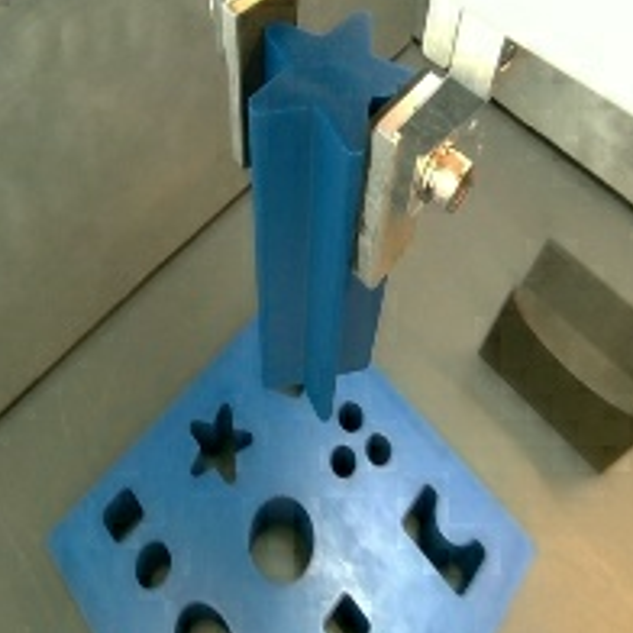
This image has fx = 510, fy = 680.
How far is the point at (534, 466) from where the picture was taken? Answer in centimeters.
42.2 centimeters
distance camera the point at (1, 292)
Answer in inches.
15.2 inches
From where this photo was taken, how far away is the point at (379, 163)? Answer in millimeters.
110 millimeters
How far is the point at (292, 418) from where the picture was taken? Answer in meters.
0.366 meters
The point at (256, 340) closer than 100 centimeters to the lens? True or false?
True
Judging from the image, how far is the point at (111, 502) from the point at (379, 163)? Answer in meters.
0.292 meters
